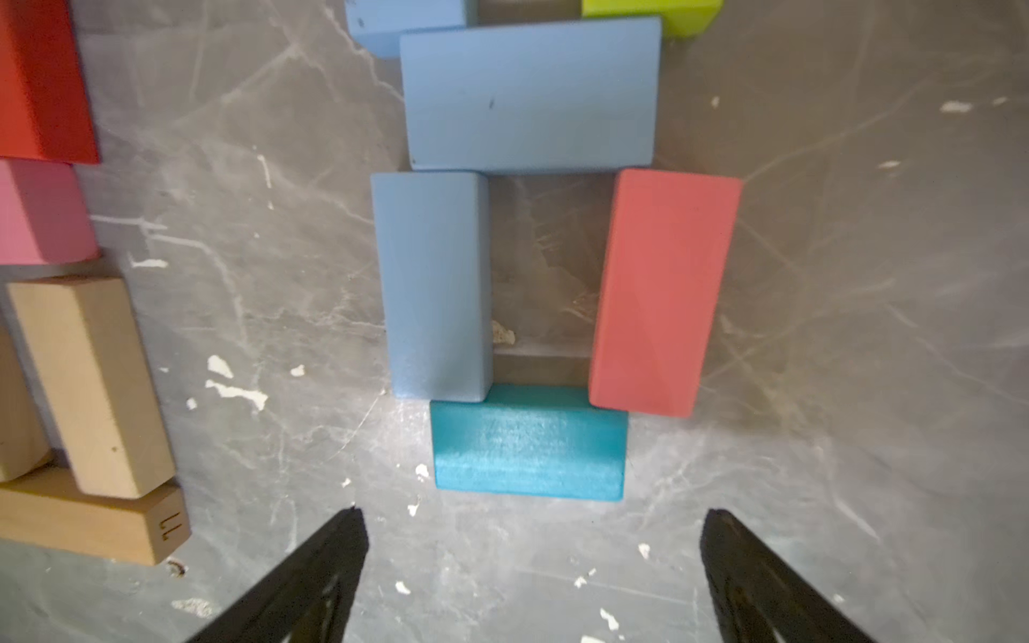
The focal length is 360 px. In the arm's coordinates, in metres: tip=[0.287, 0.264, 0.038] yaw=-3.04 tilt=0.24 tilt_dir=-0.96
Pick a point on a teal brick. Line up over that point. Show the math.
Teal brick: pixel (528, 447)
Where the gripper would land: (534, 483)
Offset right in the picture ~ -0.002 m
Offset up in the picture ~ 0.011 m
Picture right, in the arm's axes = (cos(yaw), sin(yaw)) = (cos(-3.04), sin(-3.04)) = (-0.995, -0.101)
Picture up, in the arm's axes = (-sin(yaw), cos(yaw)) = (0.101, -0.995)
Move = offset right * picture right + offset up * picture up = -0.002 * (-0.995, -0.101) + 0.011 * (0.101, -0.995) = (0.003, -0.011) m
Goal = tip + move = (0.287, 0.264) + (0.003, -0.011) = (0.290, 0.253) m
Length of the move = sqrt(0.003**2 + (-0.011)**2) = 0.011 m
Already lined up (within 0.02 m)? 0.011 < 0.02, so yes
